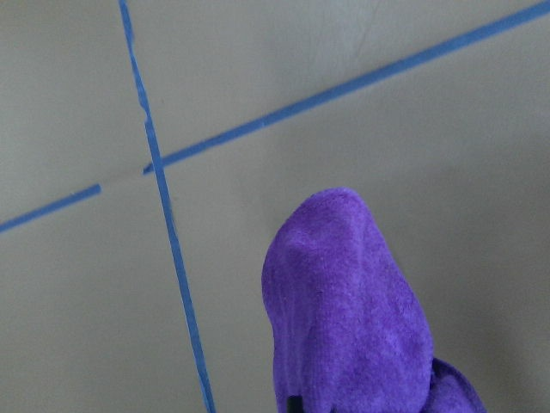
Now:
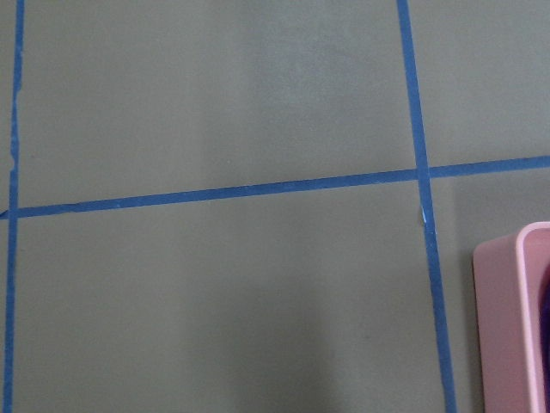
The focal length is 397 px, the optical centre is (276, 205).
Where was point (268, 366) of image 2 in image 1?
[489, 256]
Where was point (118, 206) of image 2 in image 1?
[262, 124]
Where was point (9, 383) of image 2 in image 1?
[194, 335]
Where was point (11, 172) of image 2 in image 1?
[146, 123]
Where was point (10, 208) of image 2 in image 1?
[153, 160]
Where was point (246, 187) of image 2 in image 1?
[405, 59]
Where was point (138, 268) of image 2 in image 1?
[302, 184]
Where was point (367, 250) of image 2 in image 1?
out of view
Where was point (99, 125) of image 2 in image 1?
[221, 48]
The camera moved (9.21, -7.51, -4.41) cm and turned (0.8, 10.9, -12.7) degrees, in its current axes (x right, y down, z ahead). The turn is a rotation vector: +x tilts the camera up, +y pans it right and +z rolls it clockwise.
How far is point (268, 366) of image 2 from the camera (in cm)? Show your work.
Same point in image 1: (489, 256)
Lens distortion: small
Without the rotation = (489, 256) rotated by (-0.8, -10.9, 12.7) degrees = (385, 292)
Shift in x = 385 - 268 = 117 px
Pixels from centre = 385 - 276 = 109 px
Depth = (focal length · move right - pixels from centre · move ahead) / shift = (397 · 9.21 - 109 · (-4.41)) / 117 = (3656.37 - (-480.69)) / 117 = 4137.06 / 117 = 35.4 cm
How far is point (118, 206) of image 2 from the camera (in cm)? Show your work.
Same point in image 1: (262, 124)
Lens distortion: small
Without the rotation = (262, 124) rotated by (-0.8, -10.9, 12.7) degrees = (204, 119)
Shift in y = 119 - 206 = -87 px
Pixels from centre = 119 - 205 = -86 px
Depth = (focal length · move down - pixels from centre · move ahead) / shift = (397 · (-7.51) - (-86) · (-4.41)) / (-87) = (-2981.47 - 379.26) / (-87) = -3360.73 / (-87) = 38.6 cm
